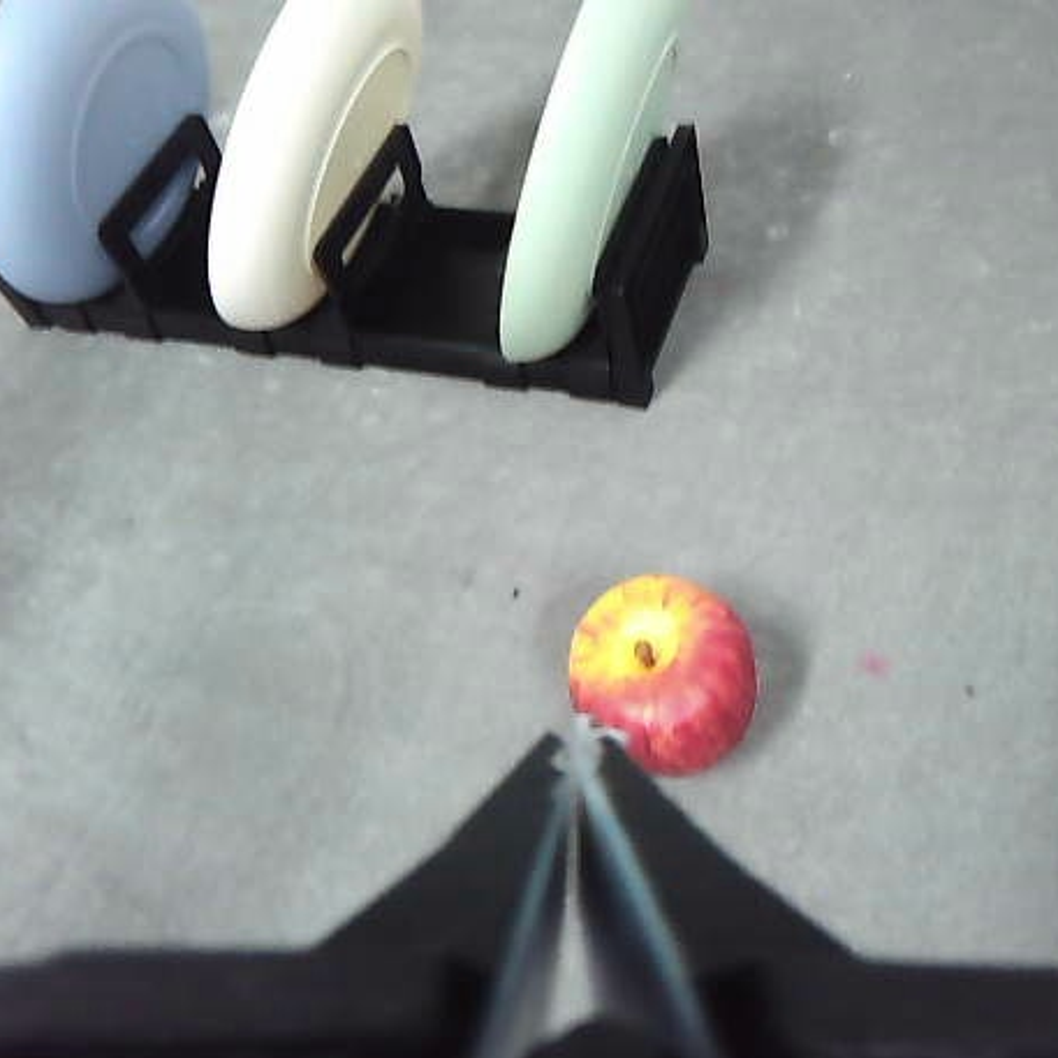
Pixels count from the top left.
[request] How wide is the red apple where the fingers would close on it?
[reply] 7.3 cm.
[request] Which is at less depth: the yellow plate or the red apple?
[reply] The red apple.
[request] How far away does the black plate rack sit from the point where this was shot?
[reply] 58.9 cm.
